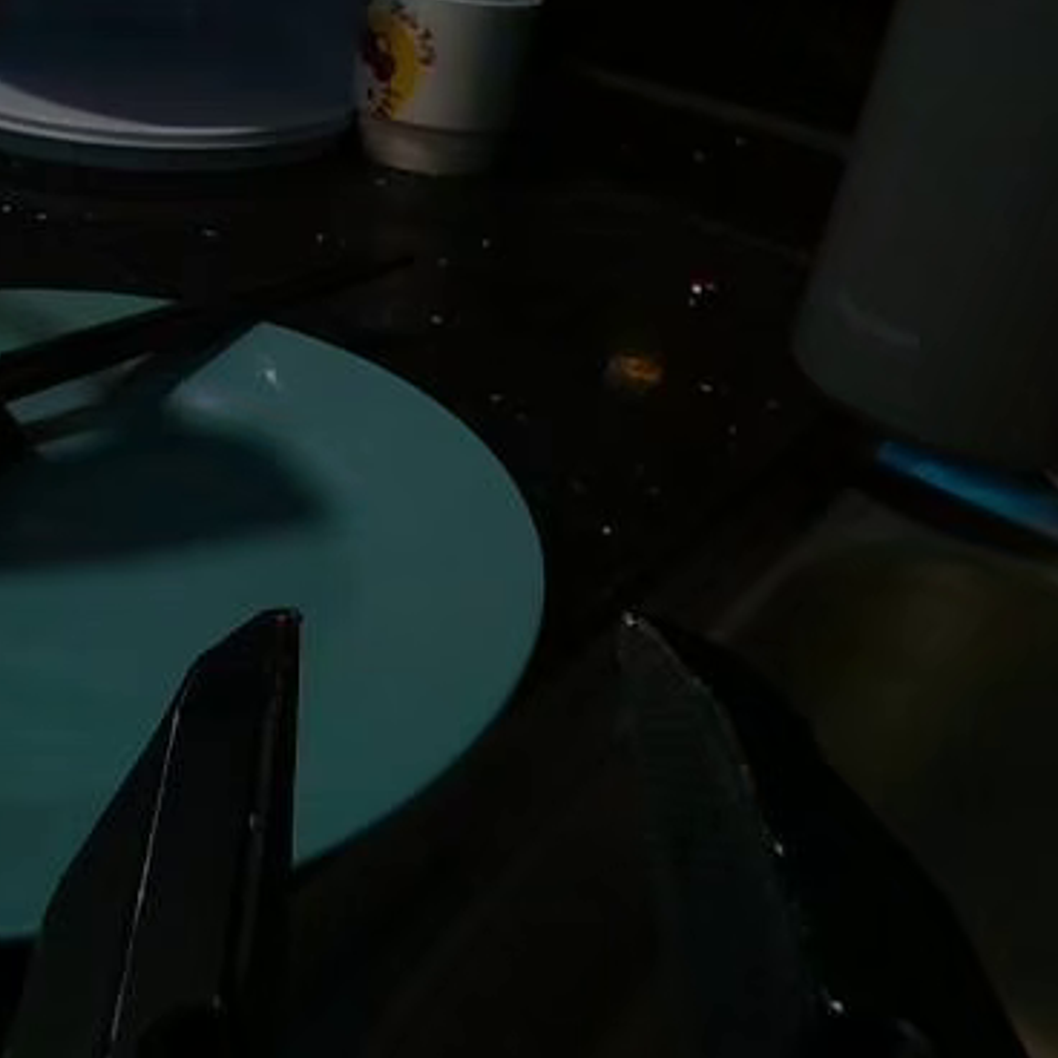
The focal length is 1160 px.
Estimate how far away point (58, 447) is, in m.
0.287
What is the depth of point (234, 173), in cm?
52.5
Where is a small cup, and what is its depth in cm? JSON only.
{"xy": [441, 56], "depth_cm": 52.0}
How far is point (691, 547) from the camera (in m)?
0.312
